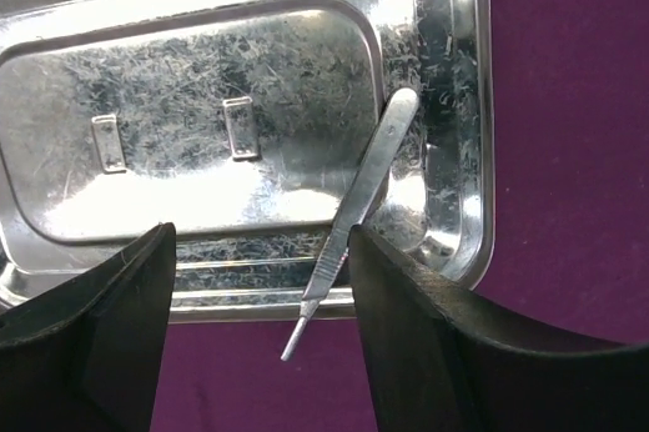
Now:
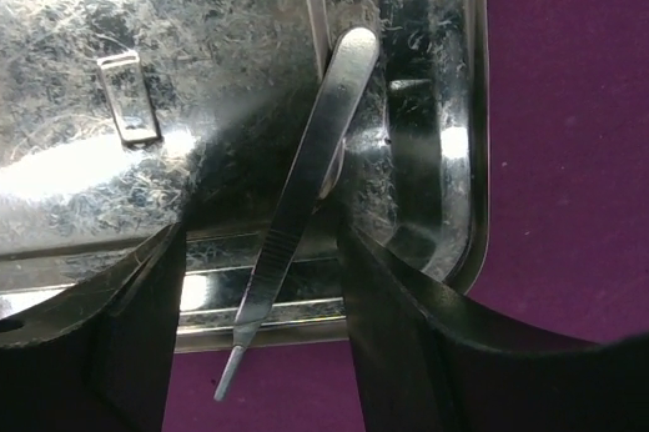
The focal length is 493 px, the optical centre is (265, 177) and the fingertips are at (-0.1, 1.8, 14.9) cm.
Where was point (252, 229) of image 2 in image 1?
[321, 227]
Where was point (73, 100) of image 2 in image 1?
[201, 127]
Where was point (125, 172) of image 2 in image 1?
[232, 180]
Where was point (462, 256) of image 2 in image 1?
[472, 259]
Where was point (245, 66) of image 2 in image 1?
[325, 110]
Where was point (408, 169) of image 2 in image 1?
[437, 189]
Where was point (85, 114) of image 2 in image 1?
[209, 137]
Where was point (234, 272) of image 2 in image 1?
[302, 261]
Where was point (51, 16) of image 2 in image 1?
[196, 70]
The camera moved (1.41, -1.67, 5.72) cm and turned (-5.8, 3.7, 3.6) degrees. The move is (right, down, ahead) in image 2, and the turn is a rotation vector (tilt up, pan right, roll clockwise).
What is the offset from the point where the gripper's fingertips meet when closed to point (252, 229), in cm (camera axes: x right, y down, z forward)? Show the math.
Match in image 1: (321, 227)
Lens distortion: small
Corrected for the turn = (321, 227) rotated by (5.8, -3.7, -3.6) degrees = (290, 174)
Shift in y = 174 - 229 = -55 px
Pixels from centre = 174 - 177 = -3 px
Depth = (focal length · move down - pixels from centre · move ahead) / shift = (493 · (-1.67) - (-3) · 5.72) / (-55) = (-823.31 - (-17.16)) / (-55) = -806.15 / (-55) = 14.7 cm
Right of the camera = (x - centre x) · depth / focal length = (252 - 265) · 14.7 / 493 = -0.4 cm
Down from the camera = (y - centre y) · depth / focal length = (229 - 177) · 14.7 / 493 = 1.6 cm
From the fingertips = (right, down, depth) - fingertips = (-0.4, 1.6, 14.7) - (-0.1, 1.8, 14.9) = (-0.3, -0.2, -0.2) cm
If I closed now, would that point be between the fingertips? yes
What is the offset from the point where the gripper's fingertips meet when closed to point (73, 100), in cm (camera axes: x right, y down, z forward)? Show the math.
Match in image 1: (201, 127)
Lens distortion: small
Corrected for the turn = (201, 127) rotated by (5.8, -3.7, -3.6) degrees = (162, 80)
Shift in x = 162 - 73 = 89 px
Pixels from centre = 162 - 265 = -103 px
Depth = (focal length · move right - pixels from centre · move ahead) / shift = (493 · 1.41 - (-103) · 5.72) / 89 = (695.13 - (-589.16)) / 89 = 1284.29 / 89 = 14.4 cm
Right of the camera = (x - centre x) · depth / focal length = (73 - 265) · 14.4 / 493 = -5.6 cm
Down from the camera = (y - centre y) · depth / focal length = (100 - 177) · 14.4 / 493 = -2.2 cm
From the fingertips = (right, down, depth) - fingertips = (-5.6, -2.2, 14.4) - (-0.1, 1.8, 14.9) = (-5.5, -4.0, -0.5) cm
If I closed now, would that point be between the fingertips? no
